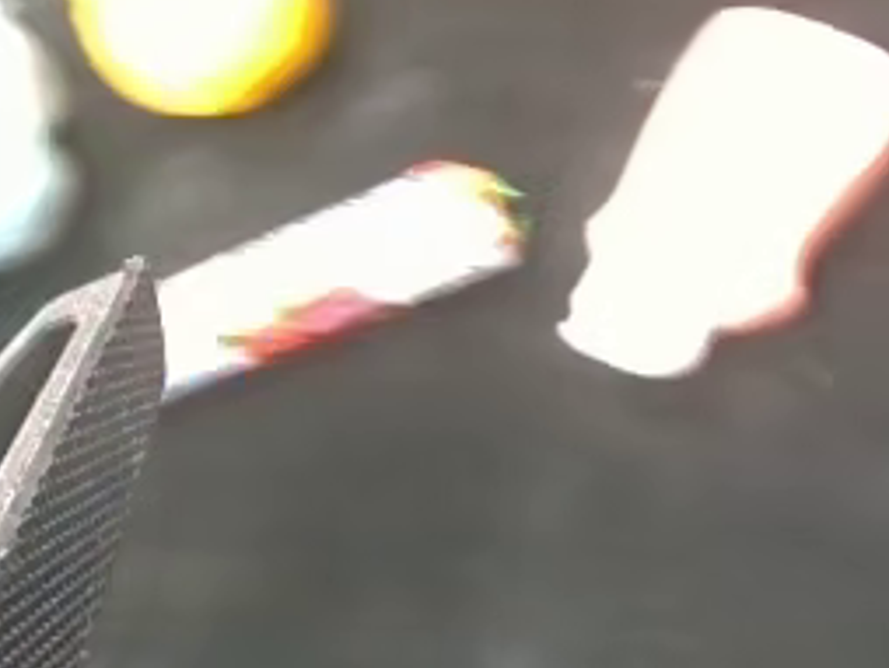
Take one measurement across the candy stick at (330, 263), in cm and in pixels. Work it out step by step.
True size ≈ 3.7 cm
Endpoints: (312, 216), (354, 324)
Size in pixels = √((354 - 312)² + (324 - 216)²) = 116 px
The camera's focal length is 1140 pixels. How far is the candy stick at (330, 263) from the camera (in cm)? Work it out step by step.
Depth = focal length · true size / size in pixels = 1140 · 3.7 / 116 = 36.4 cm
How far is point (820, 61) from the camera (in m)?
0.319
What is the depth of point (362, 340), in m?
0.342
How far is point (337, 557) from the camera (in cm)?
30.7
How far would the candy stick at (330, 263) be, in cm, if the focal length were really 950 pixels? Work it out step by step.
Depth = focal length · true size / size in pixels = 950 · 3.7 / 116 = 30.3 cm
